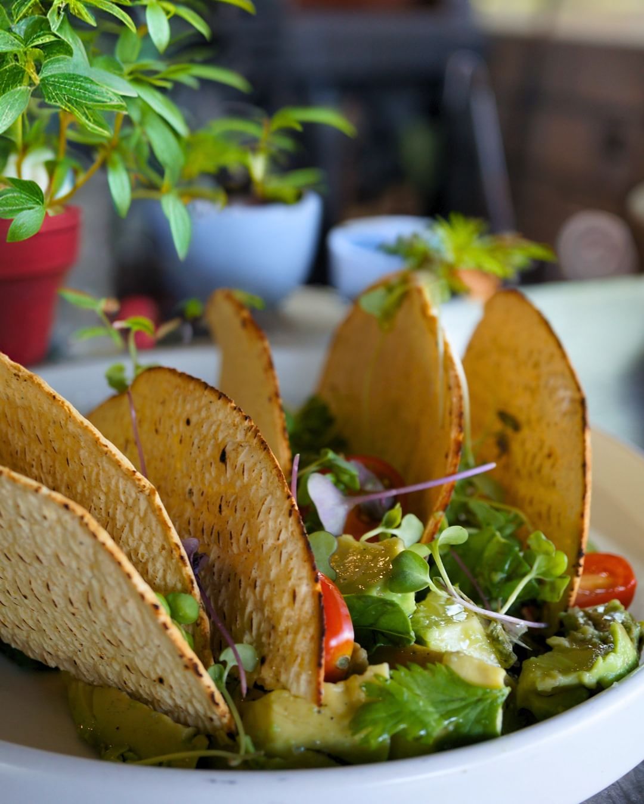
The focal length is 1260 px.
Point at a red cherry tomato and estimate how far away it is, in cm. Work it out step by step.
Location: (336, 631)
Endpoints: (331, 580), (340, 680)
Size in pixels = sqrt((340 - 331)^2 + (680 - 580)^2) = 100 px
Physical size: about 2.5 cm
Distance from the camera = focal length * physical size / size in pixels = 1260 * 2.5 / 100 = 31.5 cm
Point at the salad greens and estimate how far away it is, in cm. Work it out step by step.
Location: (430, 707)
Endpoints: (361, 707), (501, 709)
Size in pixels = sqrt((501 - 361)^2 + (709 - 707)^2) = 140 px
Physical size: about 3.4 cm
Distance from the camera = focal length * physical size / size in pixels = 1260 * 3.4 / 140 = 30.6 cm
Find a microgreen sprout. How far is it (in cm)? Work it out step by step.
Location: (345, 503)
Endpoints: (315, 505), (495, 464)
Size in pixels = sqrt((495 - 315)^2 + (505 - 464)^2) = 185 px
Physical size: about 5.7 cm
Distance from the camera = focal length * physical size / size in pixels = 1260 * 5.7 / 185 = 38.8 cm
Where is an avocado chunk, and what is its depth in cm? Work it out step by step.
Location: (313, 722)
Endpoints: (244, 727), (387, 741)
Size in pixels = sqrt((387 - 244)^2 + (741 - 727)^2) = 144 px
Physical size: about 3.5 cm
Distance from the camera = focal length * physical size / size in pixels = 1260 * 3.5 / 144 = 30.6 cm
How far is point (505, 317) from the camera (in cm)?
44.2
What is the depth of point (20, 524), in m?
0.29
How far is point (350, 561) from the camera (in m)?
0.35
